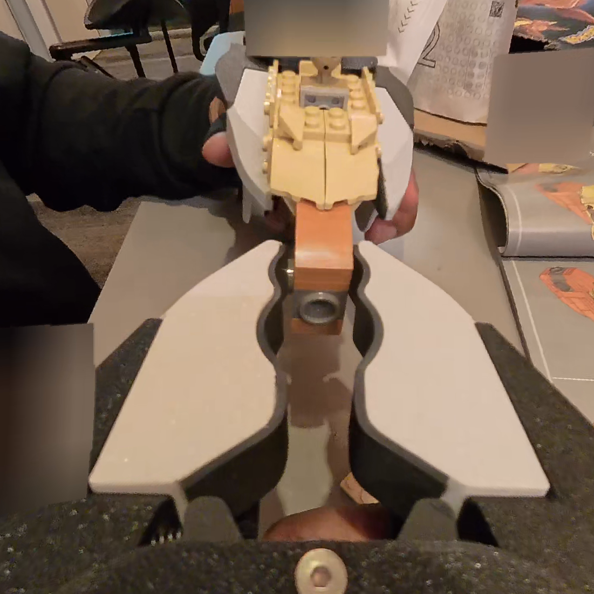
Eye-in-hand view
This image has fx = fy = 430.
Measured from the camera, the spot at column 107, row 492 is sixty-five millimetres away.
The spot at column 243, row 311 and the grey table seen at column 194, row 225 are two hundred sixty-one millimetres apart.
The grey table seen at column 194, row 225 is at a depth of three hundred forty-four millimetres.
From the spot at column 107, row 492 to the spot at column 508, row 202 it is two hundred sixty-eight millimetres.
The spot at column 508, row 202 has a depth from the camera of two hundred sixty-two millimetres.
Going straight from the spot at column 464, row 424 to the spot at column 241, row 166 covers one hundred thirty-two millimetres.
